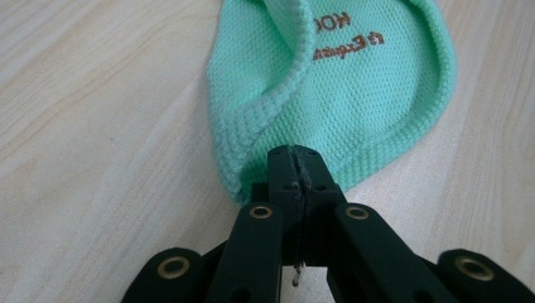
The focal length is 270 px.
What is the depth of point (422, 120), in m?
0.128
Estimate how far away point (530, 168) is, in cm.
13.3
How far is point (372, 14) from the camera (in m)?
0.143
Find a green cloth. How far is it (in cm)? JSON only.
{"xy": [333, 71], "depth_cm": 11.4}
